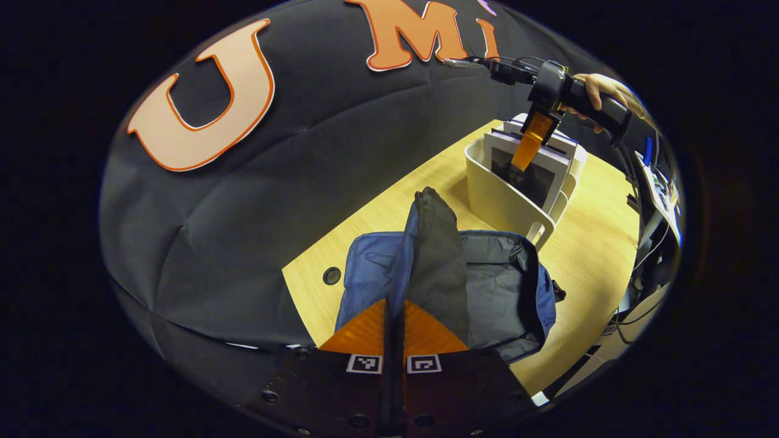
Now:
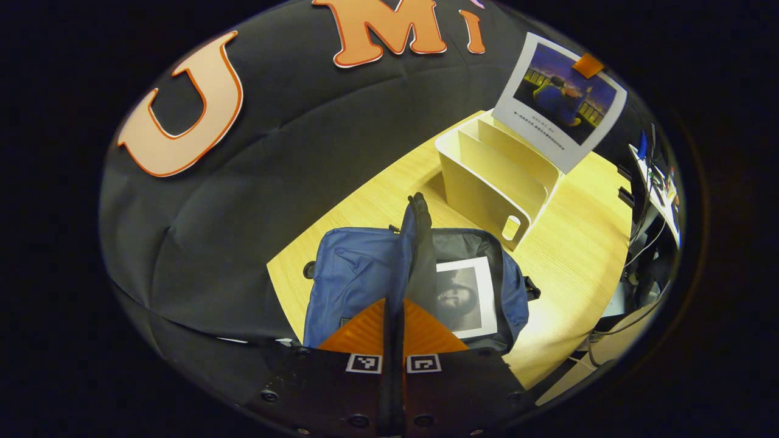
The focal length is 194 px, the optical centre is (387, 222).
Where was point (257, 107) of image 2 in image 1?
[288, 104]
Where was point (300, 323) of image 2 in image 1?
[321, 330]
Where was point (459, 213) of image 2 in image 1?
[481, 220]
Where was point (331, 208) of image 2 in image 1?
[351, 214]
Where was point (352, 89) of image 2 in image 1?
[381, 94]
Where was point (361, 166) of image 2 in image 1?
[384, 172]
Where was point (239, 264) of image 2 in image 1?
[254, 268]
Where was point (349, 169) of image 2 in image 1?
[372, 174]
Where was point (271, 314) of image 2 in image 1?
[285, 321]
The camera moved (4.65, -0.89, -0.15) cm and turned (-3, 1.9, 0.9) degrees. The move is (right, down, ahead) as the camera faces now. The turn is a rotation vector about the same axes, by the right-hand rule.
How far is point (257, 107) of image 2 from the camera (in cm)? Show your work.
In image 1: (288, 104)
Lens distortion: too large to triangulate
Depth by eye: about 22.9 cm
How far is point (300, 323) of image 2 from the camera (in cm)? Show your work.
In image 1: (321, 330)
Lens distortion: too large to triangulate
Depth by eye: about 40.0 cm
